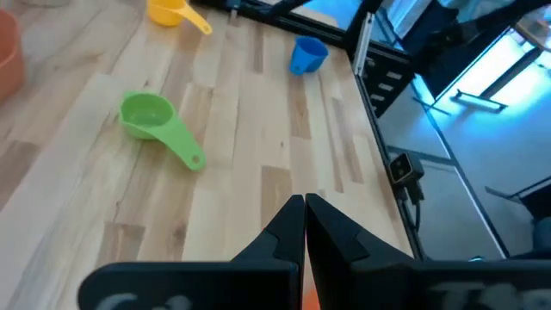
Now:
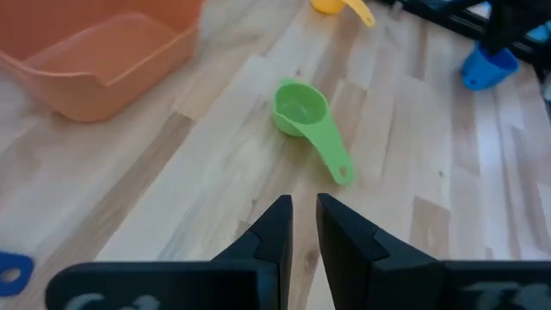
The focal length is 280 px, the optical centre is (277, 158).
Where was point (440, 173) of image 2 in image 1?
[281, 144]
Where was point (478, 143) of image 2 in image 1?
[308, 115]
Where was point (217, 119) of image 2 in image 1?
[66, 139]
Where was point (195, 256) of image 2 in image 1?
[63, 263]
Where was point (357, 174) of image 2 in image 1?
[212, 159]
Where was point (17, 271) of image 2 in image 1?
out of view
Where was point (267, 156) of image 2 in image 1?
[125, 162]
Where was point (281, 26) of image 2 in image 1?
[123, 42]
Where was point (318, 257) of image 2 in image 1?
[185, 231]
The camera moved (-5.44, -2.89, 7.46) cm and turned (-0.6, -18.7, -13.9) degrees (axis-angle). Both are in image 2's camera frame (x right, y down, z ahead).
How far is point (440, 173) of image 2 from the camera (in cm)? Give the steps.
Same point in image 1: (281, 144)
Lens distortion: small
With the camera's turn undone = (281, 144) rotated by (0.6, 18.7, 13.9) degrees = (379, 153)
Parallax in x = 379 - 440 = -61 px
Pixels from centre = 379 - 277 = 102 px
Depth = (focal length · move right - pixels from centre · move ahead) / parallax = (280 · (-5.44) - 102 · 7.46) / (-61) = (-1523.2 - 760.92) / (-61) = -2284.12 / (-61) = 37.4 cm
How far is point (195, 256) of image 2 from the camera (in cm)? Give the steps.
Same point in image 1: (63, 263)
Lens distortion: small
With the camera's turn undone = (63, 263) rotated by (0.6, 18.7, 13.9) degrees = (168, 207)
Parallax in y = 207 - 256 = -49 px
Pixels from centre = 207 - 158 = 49 px
Depth = (focal length · move down - pixels from centre · move ahead) / parallax = (280 · (-2.89) - 49 · 7.46) / (-49) = (-809.2 - 365.54) / (-49) = -1174.74 / (-49) = 24.0 cm
